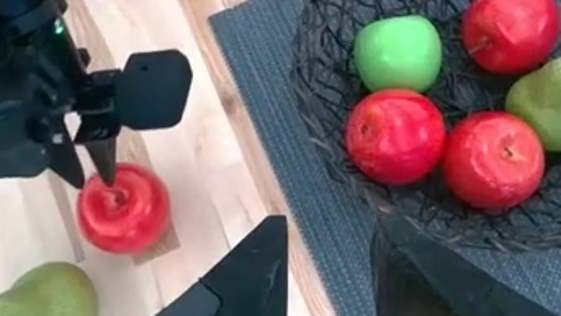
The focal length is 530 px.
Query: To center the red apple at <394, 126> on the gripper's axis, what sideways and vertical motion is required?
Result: 0.081 meters to the right / 0.080 meters down
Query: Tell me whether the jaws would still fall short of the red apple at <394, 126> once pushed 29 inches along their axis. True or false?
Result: false
